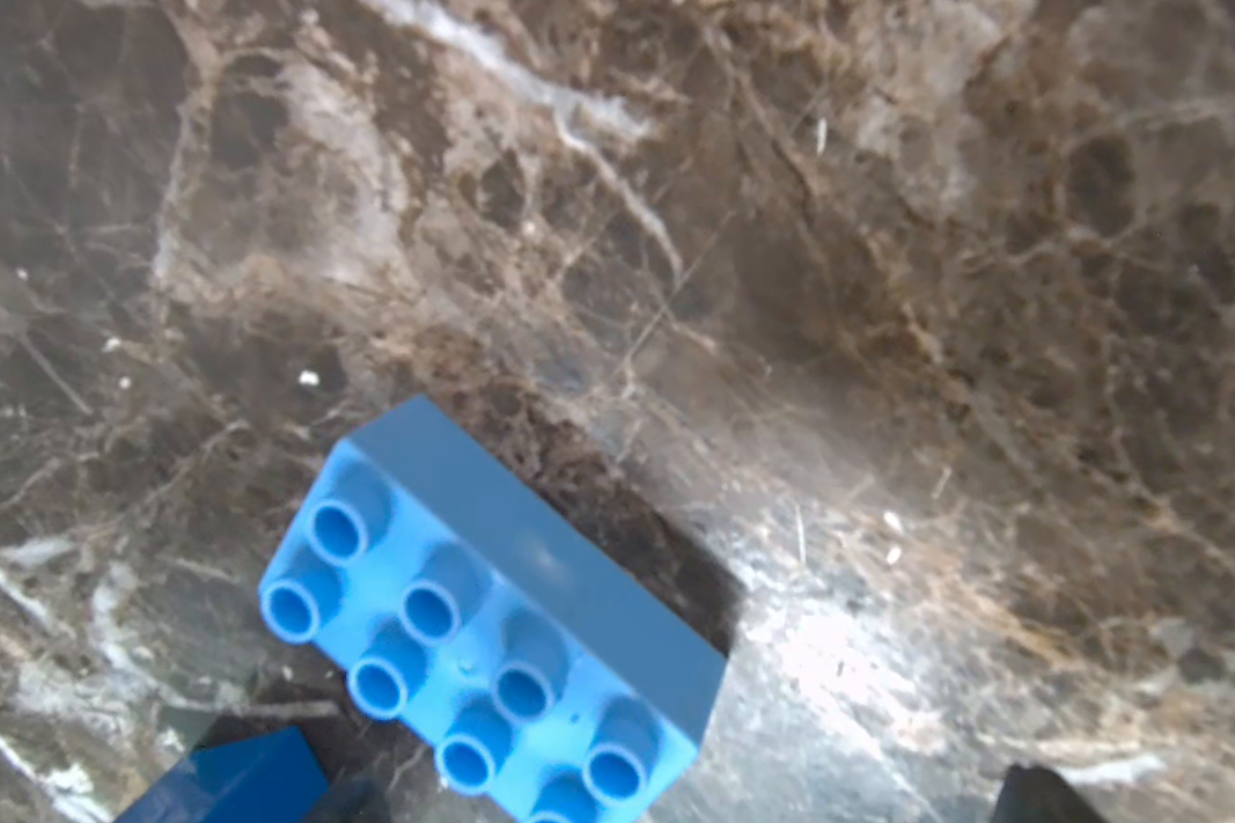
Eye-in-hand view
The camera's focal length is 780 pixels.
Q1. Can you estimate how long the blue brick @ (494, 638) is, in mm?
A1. 62 millimeters

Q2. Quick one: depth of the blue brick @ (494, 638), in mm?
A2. 107 millimeters

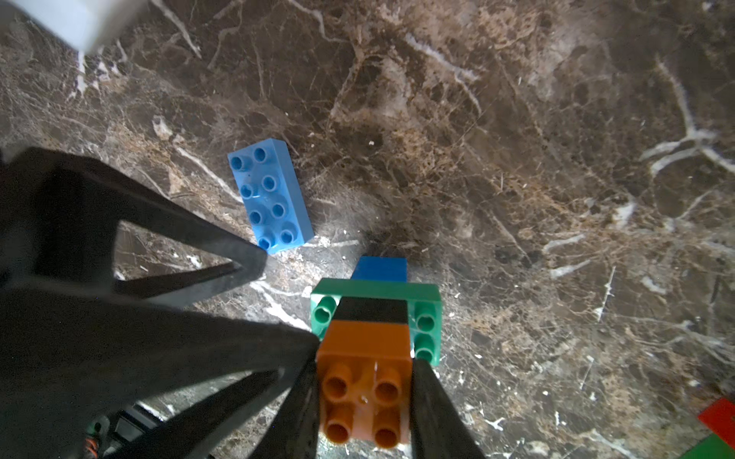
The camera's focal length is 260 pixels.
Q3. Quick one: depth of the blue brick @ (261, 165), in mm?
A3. 159 millimeters

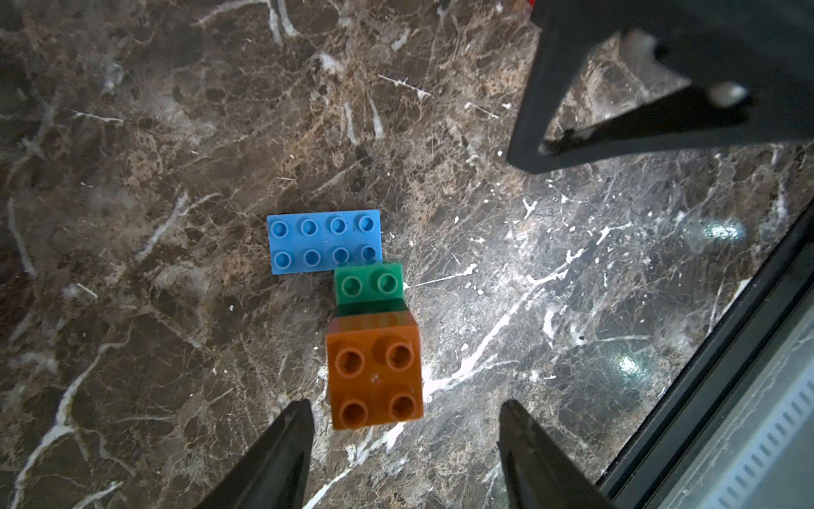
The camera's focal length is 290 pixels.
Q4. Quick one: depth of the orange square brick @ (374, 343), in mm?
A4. 95 millimeters

